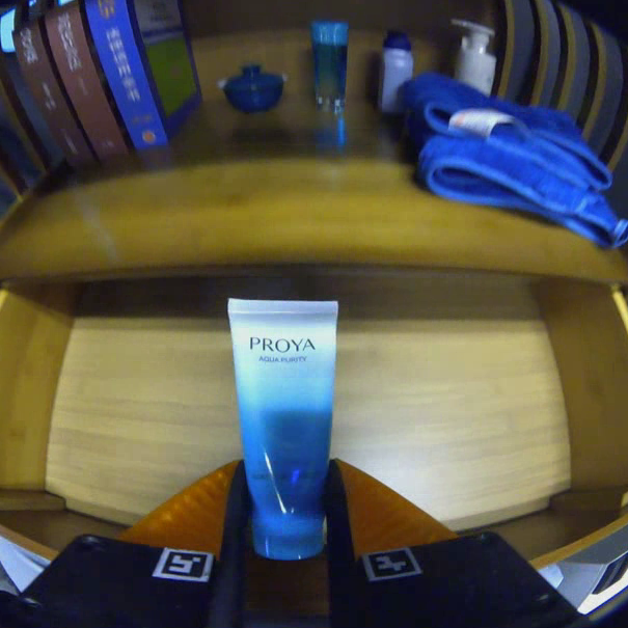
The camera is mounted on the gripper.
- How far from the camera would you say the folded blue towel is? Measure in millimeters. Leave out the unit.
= 160
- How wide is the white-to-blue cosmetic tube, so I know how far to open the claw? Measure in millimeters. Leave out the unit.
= 36
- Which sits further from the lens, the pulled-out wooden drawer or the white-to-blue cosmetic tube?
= pulled-out wooden drawer
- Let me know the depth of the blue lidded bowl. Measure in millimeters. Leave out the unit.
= 257
